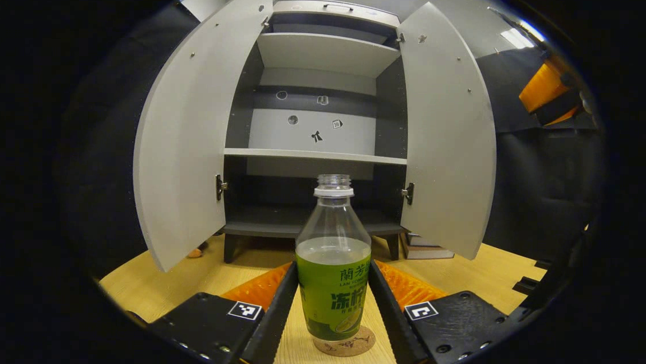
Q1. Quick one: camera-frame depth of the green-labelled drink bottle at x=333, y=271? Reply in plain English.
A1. Somewhere near 105 mm.

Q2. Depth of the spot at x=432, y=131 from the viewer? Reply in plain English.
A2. Looks like 332 mm.

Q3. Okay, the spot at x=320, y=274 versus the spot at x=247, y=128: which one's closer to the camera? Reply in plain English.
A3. The nearer one is the spot at x=320, y=274.

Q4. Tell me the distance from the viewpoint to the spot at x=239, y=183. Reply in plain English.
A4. Around 505 mm.

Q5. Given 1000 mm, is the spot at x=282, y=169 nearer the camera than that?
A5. yep

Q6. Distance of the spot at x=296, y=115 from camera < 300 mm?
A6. nope

